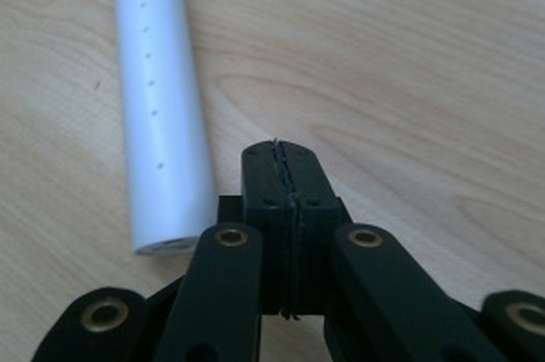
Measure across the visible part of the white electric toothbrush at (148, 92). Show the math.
Actual size ≈ 2.4 cm
Endpoints: (121, 94), (195, 89)
Apparent size = √((195 - 121)² + (94 - 89)²) = 74 px
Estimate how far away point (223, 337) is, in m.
0.049
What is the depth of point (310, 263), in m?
0.078
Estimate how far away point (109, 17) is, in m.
0.159
